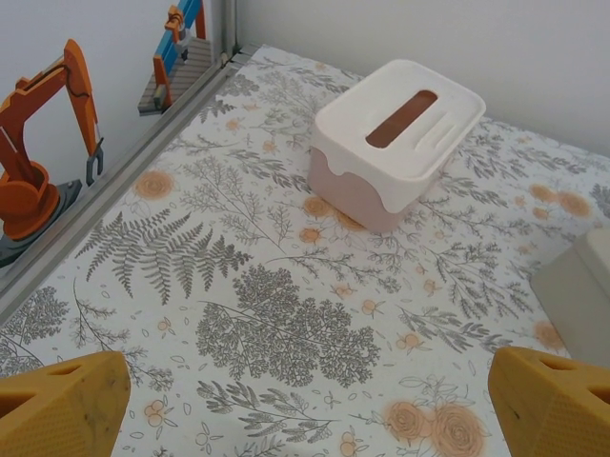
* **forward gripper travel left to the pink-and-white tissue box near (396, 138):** 30.1 cm
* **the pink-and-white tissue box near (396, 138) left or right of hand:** right
